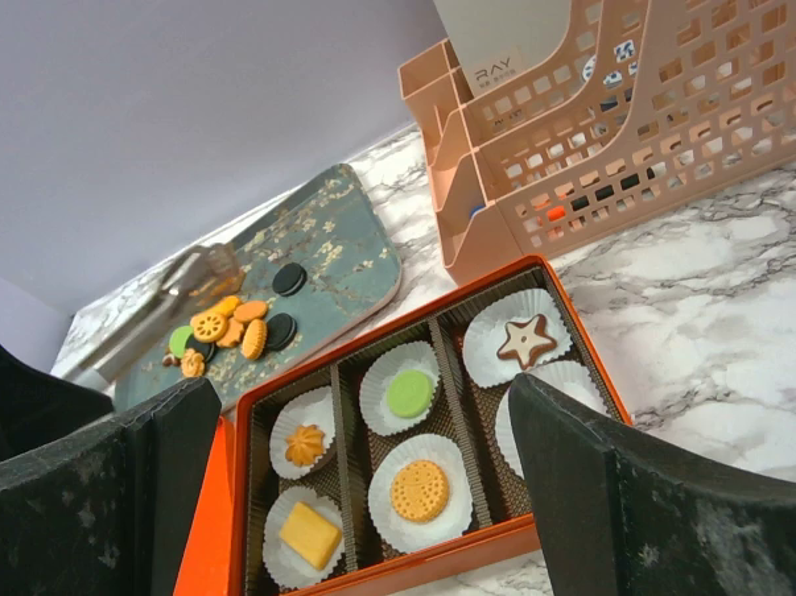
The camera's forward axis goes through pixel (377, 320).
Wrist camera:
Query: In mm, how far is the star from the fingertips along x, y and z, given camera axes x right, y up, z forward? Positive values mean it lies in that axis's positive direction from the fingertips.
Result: (129, 1, 278)
